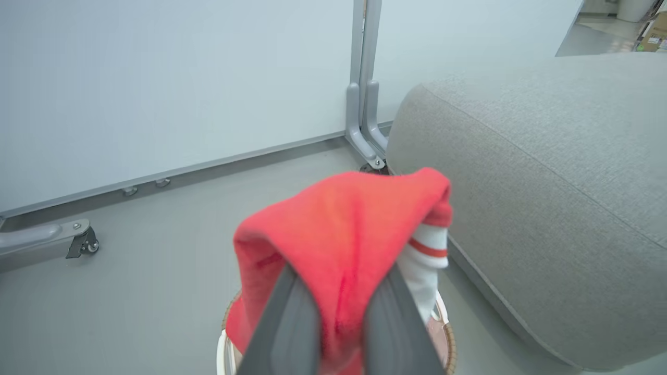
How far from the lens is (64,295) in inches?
20.02

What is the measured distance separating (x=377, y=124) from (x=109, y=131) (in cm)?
72.8

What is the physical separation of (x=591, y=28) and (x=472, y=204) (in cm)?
417.8

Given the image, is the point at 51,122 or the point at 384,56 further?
the point at 384,56

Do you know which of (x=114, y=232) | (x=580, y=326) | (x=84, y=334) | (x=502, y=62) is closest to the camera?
(x=580, y=326)

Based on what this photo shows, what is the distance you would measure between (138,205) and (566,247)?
919mm

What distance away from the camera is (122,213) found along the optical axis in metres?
0.67

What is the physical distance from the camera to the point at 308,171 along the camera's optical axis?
81.1cm

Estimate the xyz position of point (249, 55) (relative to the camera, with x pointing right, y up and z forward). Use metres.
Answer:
(-0.199, 0.291, 0.597)

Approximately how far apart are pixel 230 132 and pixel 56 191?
44.0 cm

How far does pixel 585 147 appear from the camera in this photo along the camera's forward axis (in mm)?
338

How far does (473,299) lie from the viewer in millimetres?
530

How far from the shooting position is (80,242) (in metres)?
0.54

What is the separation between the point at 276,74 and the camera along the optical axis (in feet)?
2.14

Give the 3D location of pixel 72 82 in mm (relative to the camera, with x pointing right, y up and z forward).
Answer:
(-522, 194, 480)

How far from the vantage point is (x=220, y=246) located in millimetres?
608

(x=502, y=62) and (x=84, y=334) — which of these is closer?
(x=84, y=334)

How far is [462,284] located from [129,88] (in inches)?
33.03

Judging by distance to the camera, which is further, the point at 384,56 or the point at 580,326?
the point at 384,56

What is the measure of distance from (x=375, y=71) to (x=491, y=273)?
1.994ft

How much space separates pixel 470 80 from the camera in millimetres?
496

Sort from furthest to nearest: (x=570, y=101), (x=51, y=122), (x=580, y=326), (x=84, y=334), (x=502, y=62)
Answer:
(x=502, y=62) → (x=51, y=122) → (x=84, y=334) → (x=570, y=101) → (x=580, y=326)

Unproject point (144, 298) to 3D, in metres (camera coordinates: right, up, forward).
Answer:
(-0.394, -0.248, 0.514)
